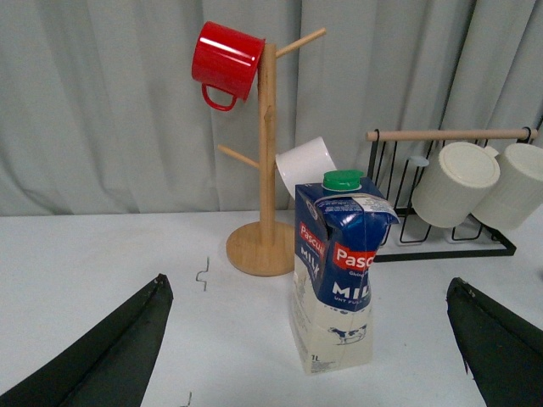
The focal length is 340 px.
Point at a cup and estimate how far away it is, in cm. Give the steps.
Position in the image: (226, 54)
Opposite edges: (193, 58), (253, 78)
Span in the image = sqrt((253 - 193)^2 + (78 - 58)^2) = 63 px
Real span: about 6.7 cm
Distance from the camera = focal length * real span / span in the image = 340 * 6.7 / 63 = 36.2 cm
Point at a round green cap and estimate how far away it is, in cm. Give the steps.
Position in the image: (342, 180)
Opposite edges: (323, 180), (359, 180)
Span in the image = 359 - 323 = 36 px
Real span: about 2.8 cm
Distance from the camera = focal length * real span / span in the image = 340 * 2.8 / 36 = 26.4 cm
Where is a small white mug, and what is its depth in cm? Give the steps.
Position in the image: (304, 164)
Opposite edges: (282, 177), (329, 155)
Span in the image = sqrt((329 - 282)^2 + (177 - 155)^2) = 52 px
Real span: about 6.5 cm
Distance from the camera = focal length * real span / span in the image = 340 * 6.5 / 52 = 42.5 cm
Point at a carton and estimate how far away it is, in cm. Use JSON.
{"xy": [342, 225], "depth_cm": 23.8}
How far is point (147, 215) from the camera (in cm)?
60.8
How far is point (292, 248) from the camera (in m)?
0.507
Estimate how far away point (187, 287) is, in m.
0.454
